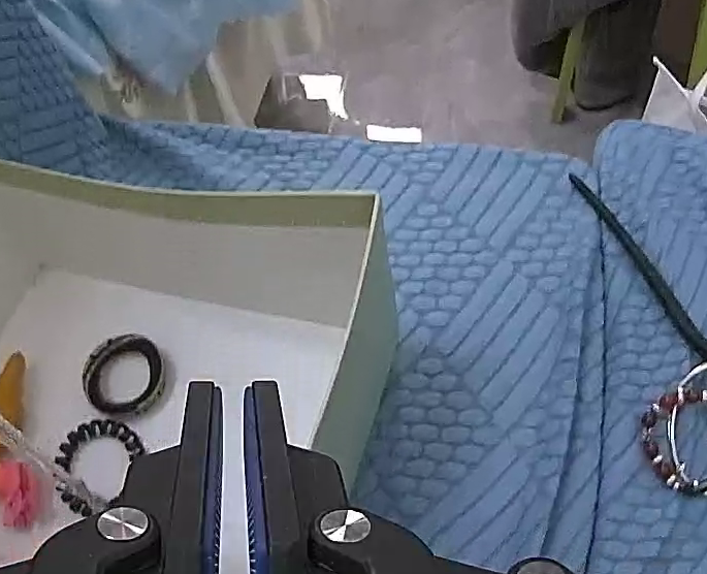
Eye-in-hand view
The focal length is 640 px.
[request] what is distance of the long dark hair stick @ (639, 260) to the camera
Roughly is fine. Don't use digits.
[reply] Thirty-two centimetres.
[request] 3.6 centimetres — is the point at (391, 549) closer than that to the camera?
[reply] No.
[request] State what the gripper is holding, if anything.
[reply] The gripper doesn't appear to be holding anything.
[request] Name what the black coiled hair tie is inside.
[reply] An open, pale green box
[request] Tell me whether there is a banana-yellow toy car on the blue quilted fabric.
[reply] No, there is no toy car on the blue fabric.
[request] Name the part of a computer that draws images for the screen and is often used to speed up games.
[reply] The graphics card (GPU)
